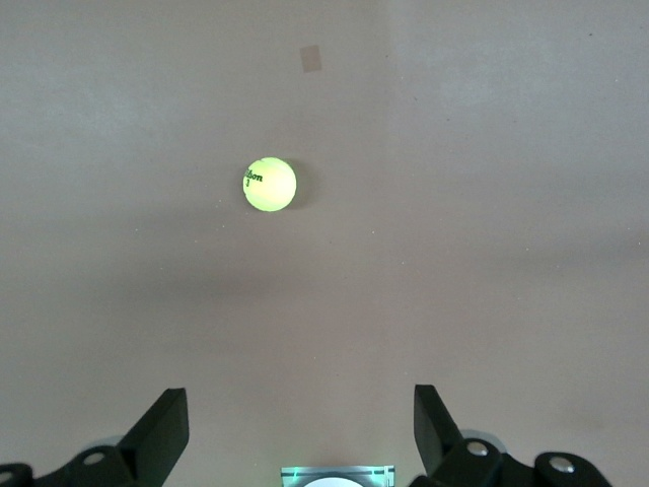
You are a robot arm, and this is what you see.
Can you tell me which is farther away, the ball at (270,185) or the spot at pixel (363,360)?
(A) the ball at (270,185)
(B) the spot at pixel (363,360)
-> (B)
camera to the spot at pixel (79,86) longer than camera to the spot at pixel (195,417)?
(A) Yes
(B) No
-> (B)
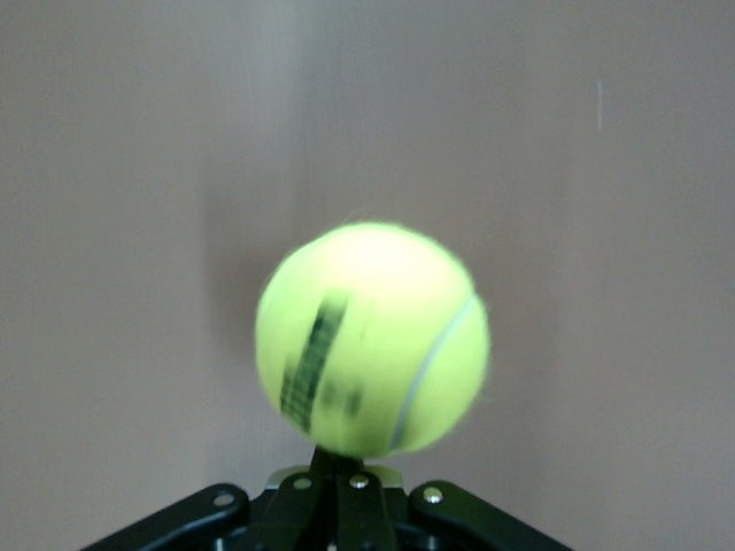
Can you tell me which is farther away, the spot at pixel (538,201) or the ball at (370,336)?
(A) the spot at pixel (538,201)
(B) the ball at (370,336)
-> (A)
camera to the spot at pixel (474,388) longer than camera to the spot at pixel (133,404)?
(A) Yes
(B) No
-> (B)
